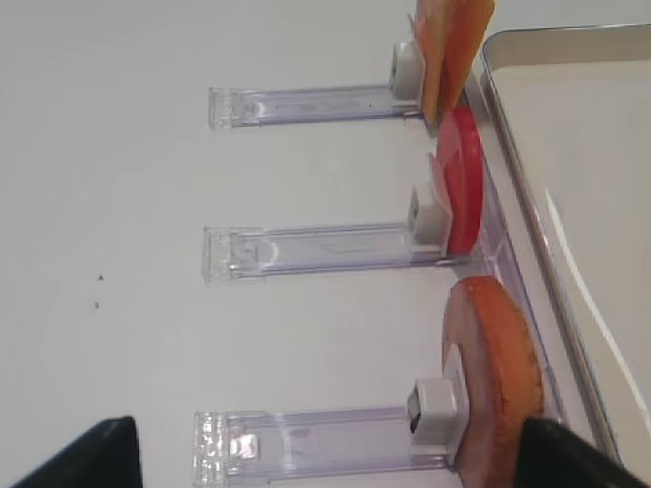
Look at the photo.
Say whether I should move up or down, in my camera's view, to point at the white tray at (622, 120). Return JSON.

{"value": "up"}

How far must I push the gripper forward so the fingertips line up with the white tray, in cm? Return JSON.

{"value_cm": 37.6}

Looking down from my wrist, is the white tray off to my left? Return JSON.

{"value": false}

